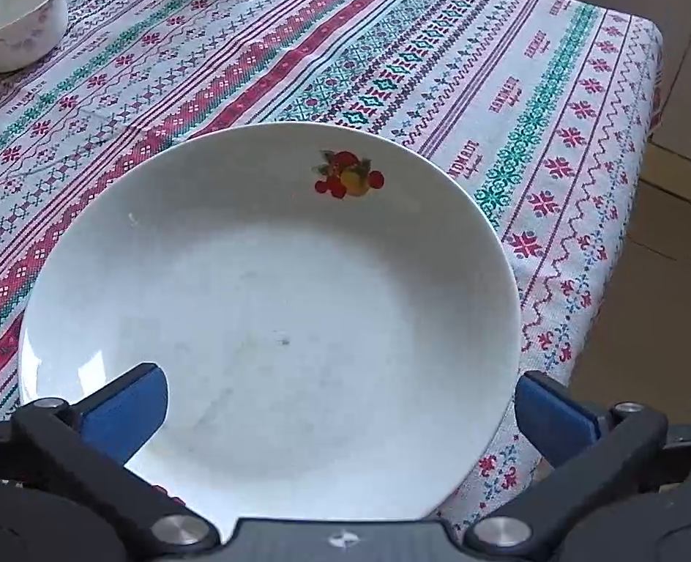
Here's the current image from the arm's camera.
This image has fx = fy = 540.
Looking through the camera, the point at 460,16 is about 14.4 in away.
Out of the point at 681,51 and the point at 272,116, the one further from the camera is the point at 681,51.
From the lens, the point at 620,18 is about 14.1 in away.
Between the point at 334,165 and the point at 469,300, the one that comes first in depth is the point at 469,300.
Seen from the camera, the point at 533,284 lies at a depth of 9.2 in.
distance from the point at 533,284 to the point at 460,16 is roughly 9.4 in
